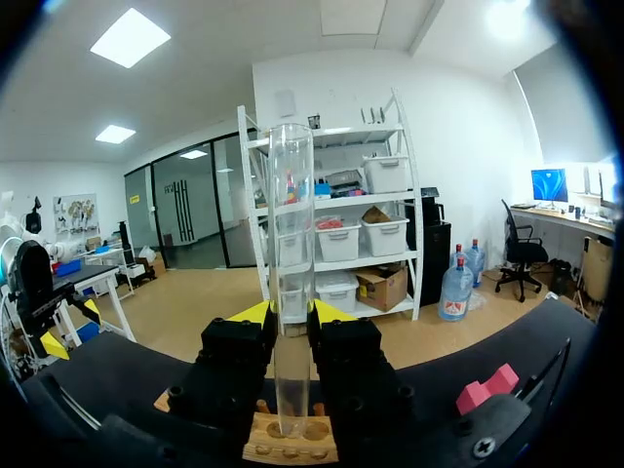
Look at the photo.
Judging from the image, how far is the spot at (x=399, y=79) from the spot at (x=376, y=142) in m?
approx. 0.8 m
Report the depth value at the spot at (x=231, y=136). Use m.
approx. 3.1 m
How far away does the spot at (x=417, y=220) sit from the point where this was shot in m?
approx. 1.2 m
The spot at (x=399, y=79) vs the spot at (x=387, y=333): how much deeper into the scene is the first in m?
approx. 0.2 m
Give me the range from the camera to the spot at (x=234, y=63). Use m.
approx. 1.7 m
